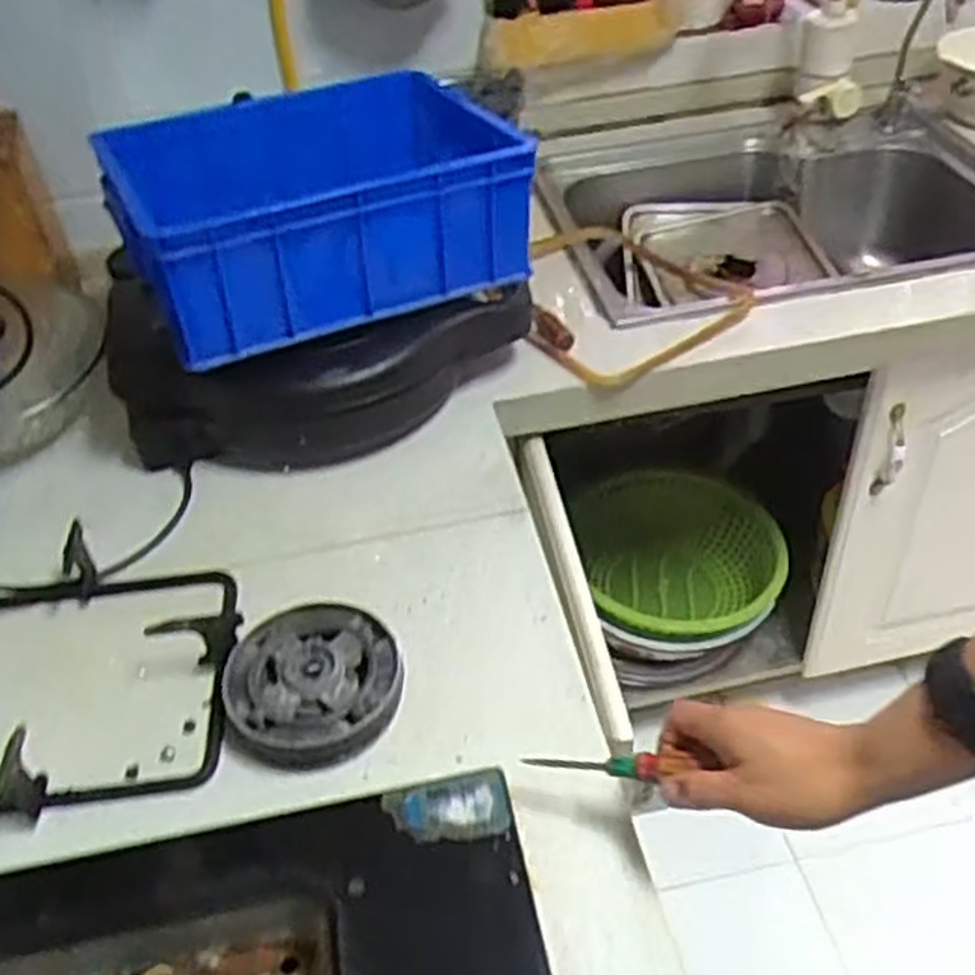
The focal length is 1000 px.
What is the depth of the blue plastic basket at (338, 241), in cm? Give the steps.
Edges: (120, 239), (535, 140)
True size ≈ 38.9 cm
Size in pixels = √((535 - 120)² + (239 - 140)²) = 427 px
Depth = focal length · true size / size in pixels = 1000 · 38.9 / 427 = 91.1 cm
